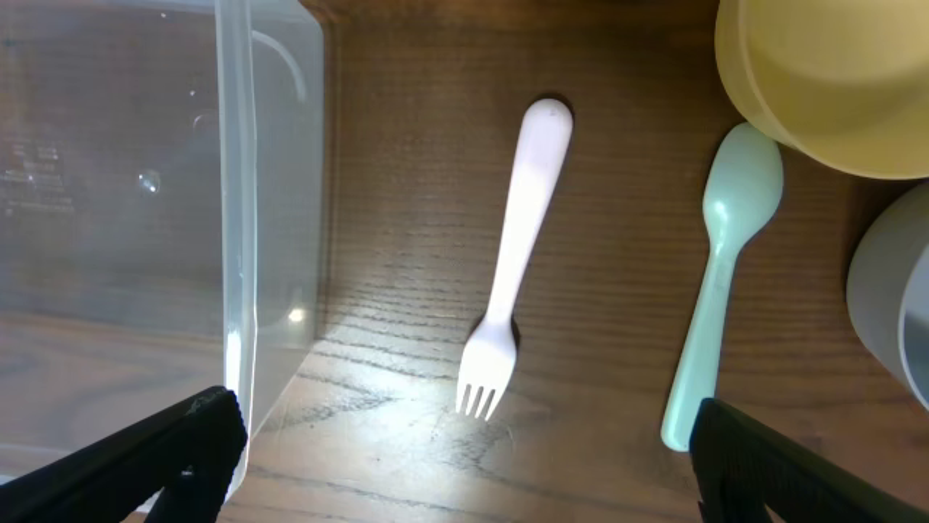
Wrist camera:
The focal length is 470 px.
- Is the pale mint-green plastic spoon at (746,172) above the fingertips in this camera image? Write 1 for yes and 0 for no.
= 1
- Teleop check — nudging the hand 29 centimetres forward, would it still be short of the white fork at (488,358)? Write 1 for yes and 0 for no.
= 0
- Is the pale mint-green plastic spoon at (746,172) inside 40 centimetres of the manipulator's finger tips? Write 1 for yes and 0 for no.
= 1
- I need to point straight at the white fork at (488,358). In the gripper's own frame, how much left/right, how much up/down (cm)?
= right: 1.3, down: 6.6
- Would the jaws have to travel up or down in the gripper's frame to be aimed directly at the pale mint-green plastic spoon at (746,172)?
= up
